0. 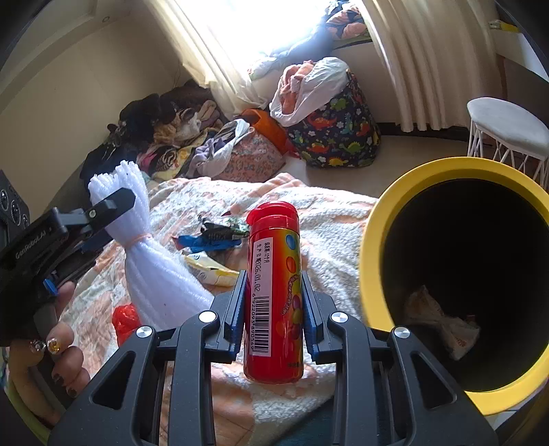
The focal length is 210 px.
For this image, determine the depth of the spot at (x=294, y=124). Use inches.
39.6 inches.
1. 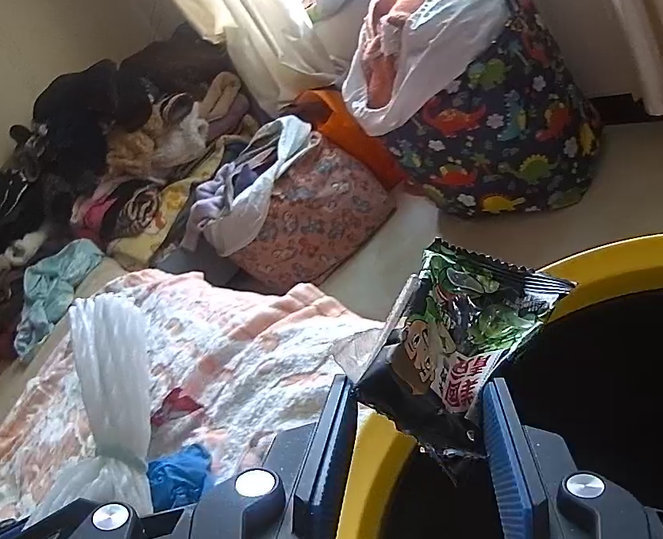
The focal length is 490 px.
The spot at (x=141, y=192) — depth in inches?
66.9 inches.
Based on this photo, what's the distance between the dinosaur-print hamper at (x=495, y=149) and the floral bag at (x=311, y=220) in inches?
24.1 inches.
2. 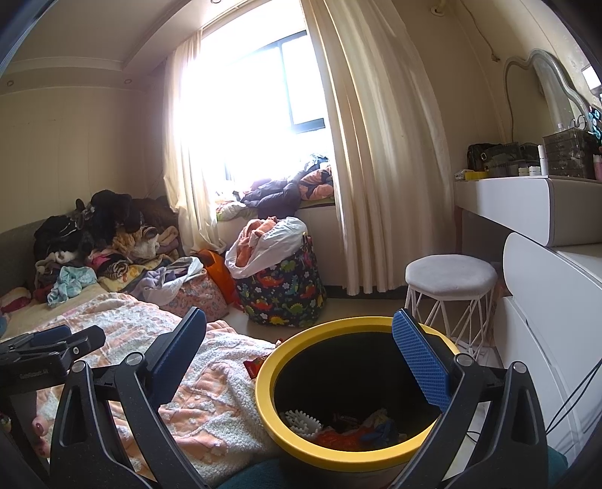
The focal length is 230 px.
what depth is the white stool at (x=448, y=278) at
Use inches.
23.9 inches.
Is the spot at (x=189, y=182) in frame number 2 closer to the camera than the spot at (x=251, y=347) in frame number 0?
No.
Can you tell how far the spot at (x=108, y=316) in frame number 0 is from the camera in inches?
12.2 inches.
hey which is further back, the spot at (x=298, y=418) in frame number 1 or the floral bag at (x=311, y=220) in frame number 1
The floral bag at (x=311, y=220) in frame number 1.
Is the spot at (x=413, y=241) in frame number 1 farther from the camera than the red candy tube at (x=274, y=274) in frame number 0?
Yes.
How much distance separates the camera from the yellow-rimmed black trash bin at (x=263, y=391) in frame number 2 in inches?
9.3 inches.
